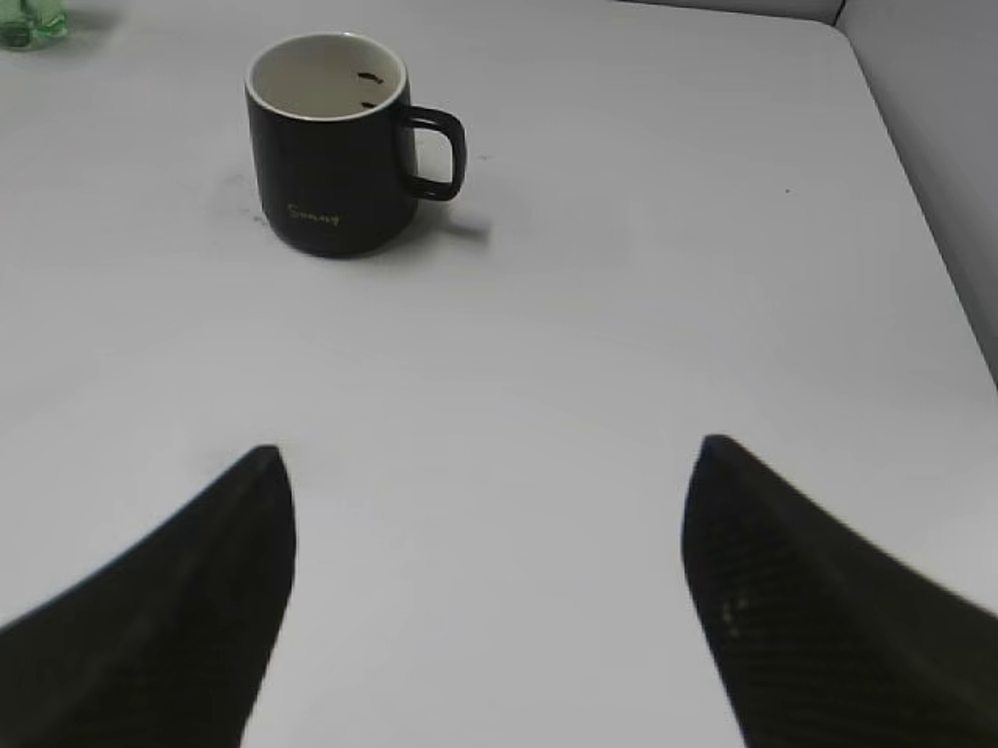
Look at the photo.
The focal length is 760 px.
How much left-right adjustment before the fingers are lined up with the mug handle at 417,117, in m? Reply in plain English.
Lining my fingers up with the mug handle at 417,117 takes a sideways move of 0.033m to the left.

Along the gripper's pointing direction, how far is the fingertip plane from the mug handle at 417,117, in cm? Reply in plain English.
In the pointing direction, the distance still to close between the jaws and the mug handle at 417,117 is 30.1cm.

